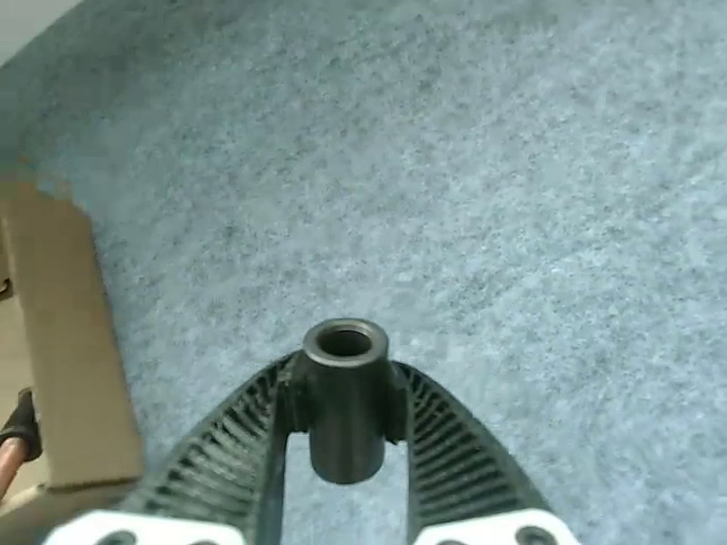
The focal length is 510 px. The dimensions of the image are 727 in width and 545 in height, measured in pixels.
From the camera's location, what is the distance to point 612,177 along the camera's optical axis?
0.192 metres

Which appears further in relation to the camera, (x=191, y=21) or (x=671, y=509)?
(x=191, y=21)

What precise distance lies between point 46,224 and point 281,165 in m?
0.113

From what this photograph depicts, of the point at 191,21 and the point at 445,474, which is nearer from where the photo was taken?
the point at 445,474

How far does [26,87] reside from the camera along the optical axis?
324 millimetres

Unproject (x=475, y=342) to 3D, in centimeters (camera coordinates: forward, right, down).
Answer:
(19.2, 3.7, 2.6)

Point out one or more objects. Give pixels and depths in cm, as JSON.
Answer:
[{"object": "dark sleeve", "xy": [344, 427], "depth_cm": 11.0}]

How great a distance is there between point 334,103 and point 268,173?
0.045m

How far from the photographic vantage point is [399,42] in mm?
240

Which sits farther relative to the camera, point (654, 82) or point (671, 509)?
point (654, 82)

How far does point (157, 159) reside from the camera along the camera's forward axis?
270 mm

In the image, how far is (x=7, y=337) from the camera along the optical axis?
0.268 meters

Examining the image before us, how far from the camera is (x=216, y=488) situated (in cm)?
8.2

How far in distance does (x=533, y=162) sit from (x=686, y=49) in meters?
0.070

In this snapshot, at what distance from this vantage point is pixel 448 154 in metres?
0.216

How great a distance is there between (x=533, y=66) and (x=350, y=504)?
189 mm

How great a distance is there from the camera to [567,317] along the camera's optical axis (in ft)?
0.604

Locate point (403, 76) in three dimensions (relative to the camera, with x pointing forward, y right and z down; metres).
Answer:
(0.234, 0.012, -0.090)
